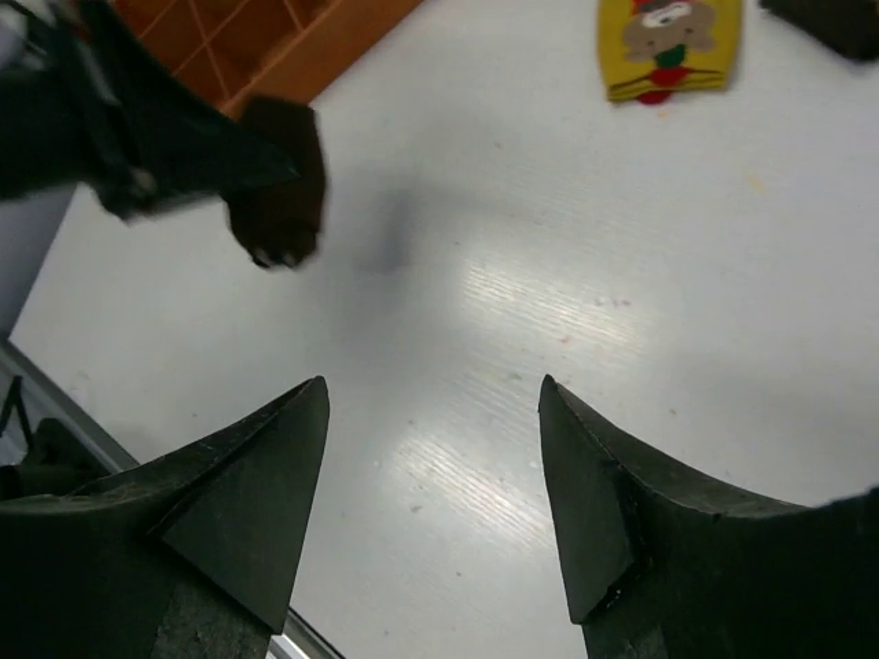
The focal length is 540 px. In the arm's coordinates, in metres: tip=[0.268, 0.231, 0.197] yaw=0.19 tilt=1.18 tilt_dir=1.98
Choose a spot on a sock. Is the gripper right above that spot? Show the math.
Sock: pixel (661, 47)
Where the gripper would land: (595, 431)
Offset right in the image ≈ 0.059 m
Offset up in the image ≈ 0.227 m
Image right, in the arm's axes = (cos(yaw), sin(yaw)) = (cos(0.19), sin(0.19)) = (0.982, 0.189)
Image up, in the arm's axes = (-sin(yaw), cos(yaw)) = (-0.189, 0.982)
Move = offset right × image right + offset up × image up = 0.059 × (0.982, 0.189) + 0.227 × (-0.189, 0.982) = (0.015, 0.234) m
Target = tip + move = (0.268, 0.231) + (0.015, 0.234) = (0.283, 0.465) m
Distance to move = √(0.015² + 0.234²) = 0.234 m
Lined up (within 0.02 m)? 0.234 ≥ 0.02, so no
